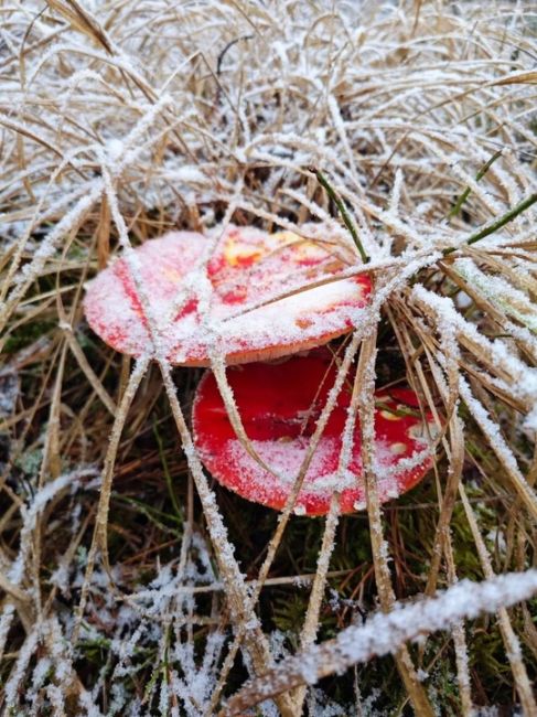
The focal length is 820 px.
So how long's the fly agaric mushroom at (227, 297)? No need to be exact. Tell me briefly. Roughly 12 cm at its longest.
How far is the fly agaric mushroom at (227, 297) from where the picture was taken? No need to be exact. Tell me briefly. Looks like 35 cm.
